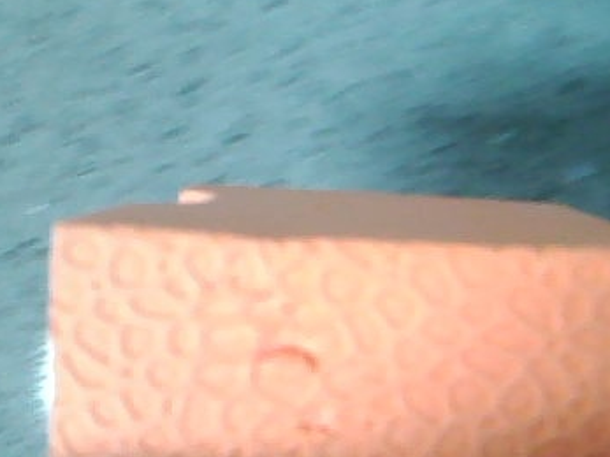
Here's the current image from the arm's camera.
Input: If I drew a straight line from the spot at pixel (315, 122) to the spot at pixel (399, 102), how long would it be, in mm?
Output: 20 mm.
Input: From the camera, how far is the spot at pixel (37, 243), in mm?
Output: 220 mm.
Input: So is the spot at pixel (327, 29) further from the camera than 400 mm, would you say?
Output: No.
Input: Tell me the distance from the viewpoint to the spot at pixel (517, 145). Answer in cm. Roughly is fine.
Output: 19 cm.
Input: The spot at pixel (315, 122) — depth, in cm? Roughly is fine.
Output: 20 cm.
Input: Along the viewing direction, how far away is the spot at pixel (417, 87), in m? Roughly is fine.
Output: 0.20 m.
